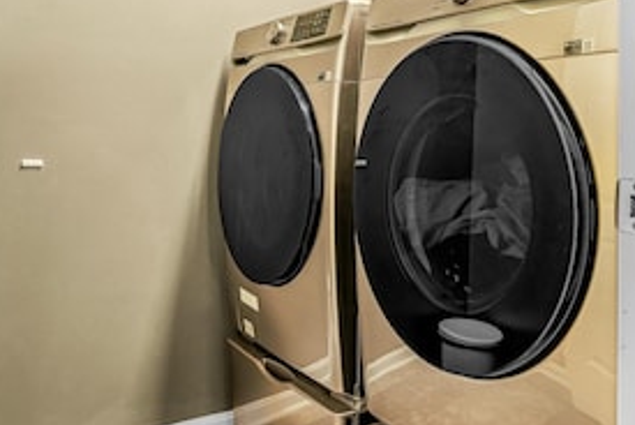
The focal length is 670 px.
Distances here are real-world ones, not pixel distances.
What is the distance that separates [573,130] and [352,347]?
2.73 feet

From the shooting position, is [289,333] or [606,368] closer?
[606,368]

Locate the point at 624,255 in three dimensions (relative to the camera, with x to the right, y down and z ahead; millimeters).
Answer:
(350, 46, 772)

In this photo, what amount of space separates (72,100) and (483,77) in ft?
4.55

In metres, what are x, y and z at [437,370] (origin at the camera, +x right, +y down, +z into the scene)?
(0.22, 0.29, 1.27)

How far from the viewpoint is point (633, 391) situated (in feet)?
2.53

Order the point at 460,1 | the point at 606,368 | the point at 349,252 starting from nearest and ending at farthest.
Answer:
the point at 606,368 → the point at 460,1 → the point at 349,252

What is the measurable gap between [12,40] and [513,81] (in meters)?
1.52

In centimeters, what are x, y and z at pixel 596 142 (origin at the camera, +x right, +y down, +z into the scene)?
(40, -10, 94)

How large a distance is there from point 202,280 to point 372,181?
1064mm

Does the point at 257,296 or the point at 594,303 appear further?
the point at 257,296

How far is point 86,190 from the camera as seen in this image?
2.08m

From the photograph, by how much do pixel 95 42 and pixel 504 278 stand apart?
1.51 meters

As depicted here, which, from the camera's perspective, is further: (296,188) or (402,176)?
(296,188)

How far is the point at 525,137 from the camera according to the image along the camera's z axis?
1.05 metres

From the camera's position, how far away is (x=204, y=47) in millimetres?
2227

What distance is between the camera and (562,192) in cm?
99

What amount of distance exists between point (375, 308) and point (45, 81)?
1.24 m

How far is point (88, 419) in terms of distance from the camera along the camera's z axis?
2.13 metres

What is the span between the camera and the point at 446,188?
123 cm

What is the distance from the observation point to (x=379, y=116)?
4.53ft

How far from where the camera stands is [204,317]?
7.59ft

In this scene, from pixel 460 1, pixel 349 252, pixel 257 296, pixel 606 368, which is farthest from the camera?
pixel 257 296
